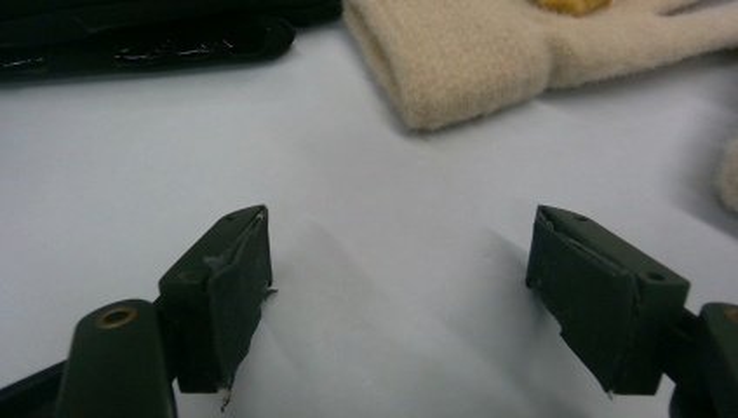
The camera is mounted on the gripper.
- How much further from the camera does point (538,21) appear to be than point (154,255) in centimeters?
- Roughly 2 centimeters.
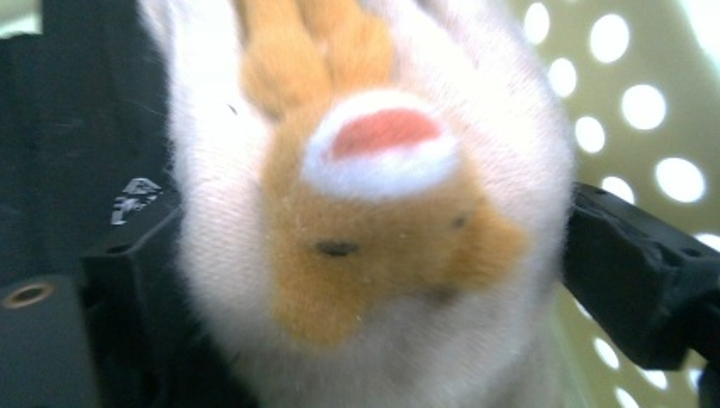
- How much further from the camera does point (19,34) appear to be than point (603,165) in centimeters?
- Roughly 4 centimeters.
